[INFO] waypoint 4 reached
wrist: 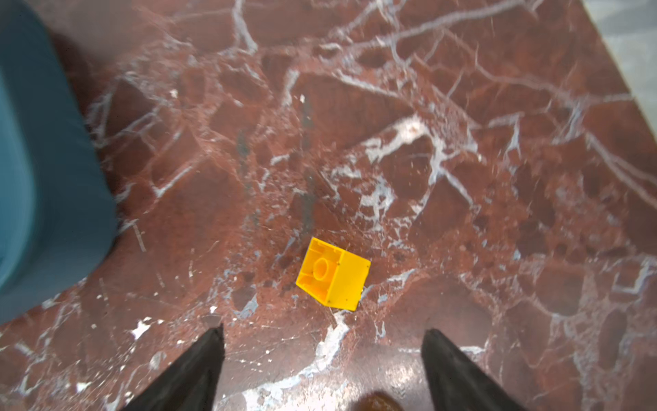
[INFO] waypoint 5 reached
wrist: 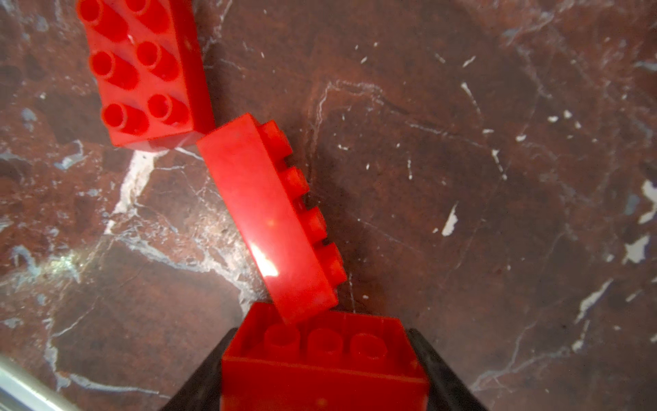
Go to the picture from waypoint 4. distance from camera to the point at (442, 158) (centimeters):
17.5
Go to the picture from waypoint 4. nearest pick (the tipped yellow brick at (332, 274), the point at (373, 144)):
tipped yellow brick at (332, 274)
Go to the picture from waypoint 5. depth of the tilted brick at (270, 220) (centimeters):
7.3
